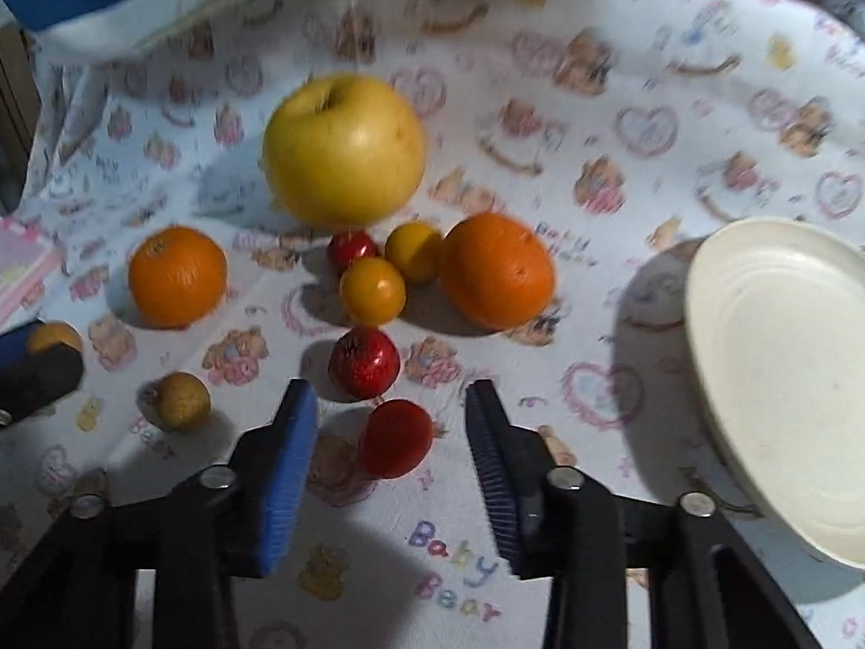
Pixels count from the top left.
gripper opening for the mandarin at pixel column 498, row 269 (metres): 0.044
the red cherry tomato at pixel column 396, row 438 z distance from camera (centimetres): 13.9
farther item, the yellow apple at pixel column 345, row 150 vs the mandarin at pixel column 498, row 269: yellow apple
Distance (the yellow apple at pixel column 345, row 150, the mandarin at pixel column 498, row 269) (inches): 3.5
